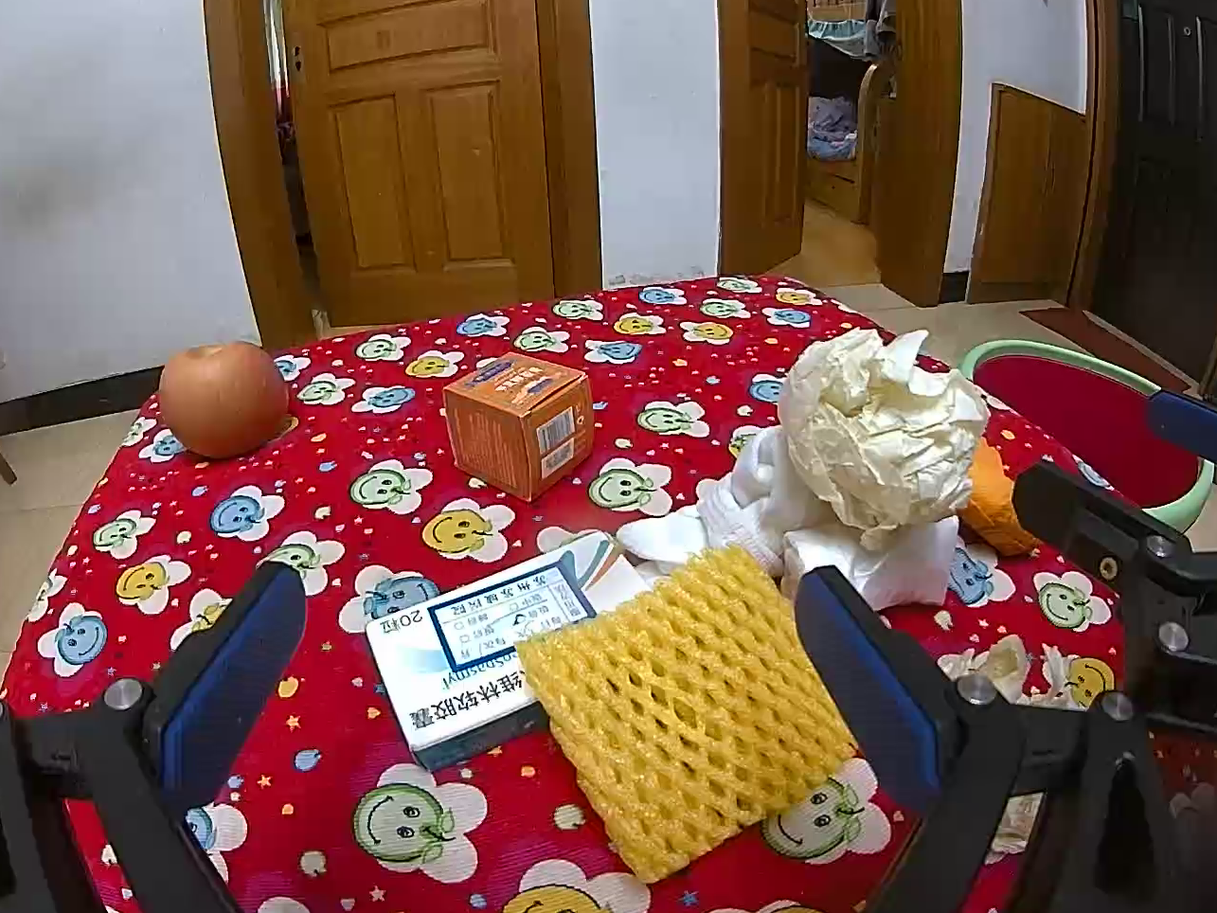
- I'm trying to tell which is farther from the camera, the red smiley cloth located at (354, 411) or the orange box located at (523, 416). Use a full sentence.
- For the red smiley cloth located at (354, 411) versus the orange box located at (523, 416), the deeper object is the red smiley cloth.
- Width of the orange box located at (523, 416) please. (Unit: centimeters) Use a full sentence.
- For the orange box located at (523, 416), the width is 6.5 cm.
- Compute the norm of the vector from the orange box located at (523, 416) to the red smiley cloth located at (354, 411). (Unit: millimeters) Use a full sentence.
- As the crow flies, the orange box located at (523, 416) to the red smiley cloth located at (354, 411) is 144 mm.
